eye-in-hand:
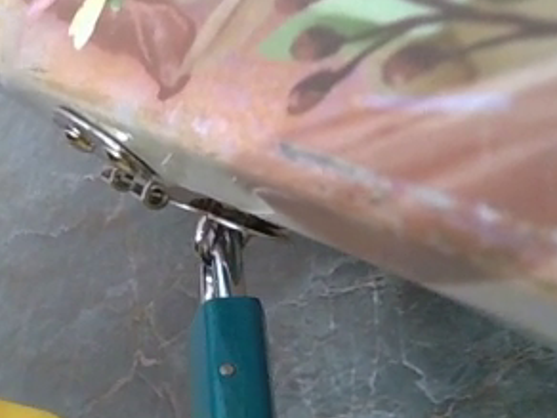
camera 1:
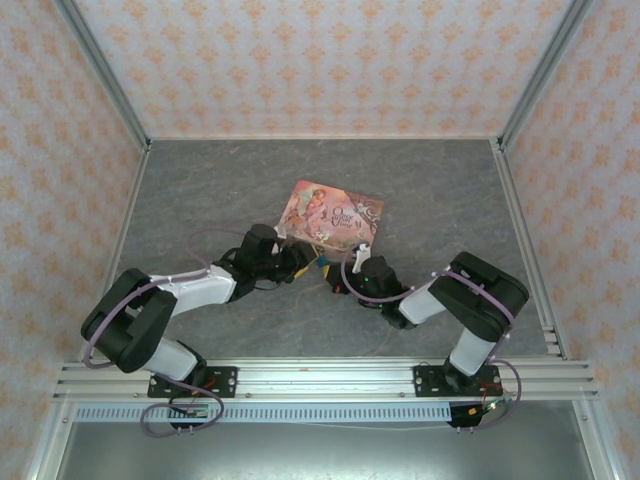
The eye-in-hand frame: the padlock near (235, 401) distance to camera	0.089 m
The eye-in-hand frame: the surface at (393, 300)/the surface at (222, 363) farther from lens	the surface at (393, 300)
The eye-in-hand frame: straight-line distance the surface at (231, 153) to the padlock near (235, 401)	0.034 m
